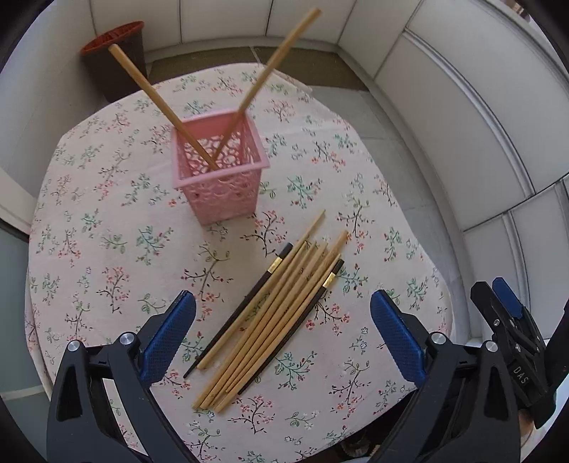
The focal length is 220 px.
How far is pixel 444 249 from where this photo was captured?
0.63m

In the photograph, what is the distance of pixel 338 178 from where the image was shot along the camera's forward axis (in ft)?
0.98

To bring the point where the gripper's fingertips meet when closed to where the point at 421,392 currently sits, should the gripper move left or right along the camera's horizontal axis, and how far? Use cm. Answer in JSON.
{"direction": "right", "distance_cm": 4.1}

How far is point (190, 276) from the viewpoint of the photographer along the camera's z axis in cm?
22.3

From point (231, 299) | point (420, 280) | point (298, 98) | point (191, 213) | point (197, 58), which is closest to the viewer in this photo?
point (231, 299)

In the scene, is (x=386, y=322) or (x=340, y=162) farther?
(x=340, y=162)

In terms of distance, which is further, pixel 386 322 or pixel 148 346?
pixel 386 322

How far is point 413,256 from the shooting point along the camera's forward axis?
0.28 meters

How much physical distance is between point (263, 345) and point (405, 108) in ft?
2.93

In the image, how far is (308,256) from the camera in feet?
0.83

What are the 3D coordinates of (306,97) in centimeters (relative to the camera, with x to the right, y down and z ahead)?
(4.1, -24.6, 34.5)

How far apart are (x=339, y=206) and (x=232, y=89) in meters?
0.27

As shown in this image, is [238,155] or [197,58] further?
[197,58]

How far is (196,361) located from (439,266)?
750mm

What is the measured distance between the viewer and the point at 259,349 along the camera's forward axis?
0.686 feet

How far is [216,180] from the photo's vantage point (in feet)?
0.55

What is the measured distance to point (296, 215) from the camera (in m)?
0.27

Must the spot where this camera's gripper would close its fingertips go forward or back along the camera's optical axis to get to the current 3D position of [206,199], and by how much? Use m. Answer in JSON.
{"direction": "forward", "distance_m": 0.061}

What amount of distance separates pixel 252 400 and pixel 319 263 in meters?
0.18

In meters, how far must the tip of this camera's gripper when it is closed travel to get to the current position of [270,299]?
0.11

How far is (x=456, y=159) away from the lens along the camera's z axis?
51.8 centimetres

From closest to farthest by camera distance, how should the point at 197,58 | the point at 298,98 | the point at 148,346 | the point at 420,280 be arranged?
the point at 148,346 < the point at 420,280 < the point at 298,98 < the point at 197,58

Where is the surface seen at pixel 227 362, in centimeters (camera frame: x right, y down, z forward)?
(-6.0, 13.7, 19.7)

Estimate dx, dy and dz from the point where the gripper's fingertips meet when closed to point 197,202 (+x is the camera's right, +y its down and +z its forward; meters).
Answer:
(-0.078, -0.063, 0.058)

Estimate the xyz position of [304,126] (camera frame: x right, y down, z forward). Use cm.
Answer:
(3.2, -17.2, 32.4)

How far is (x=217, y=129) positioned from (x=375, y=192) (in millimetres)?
236

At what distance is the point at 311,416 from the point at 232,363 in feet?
0.39
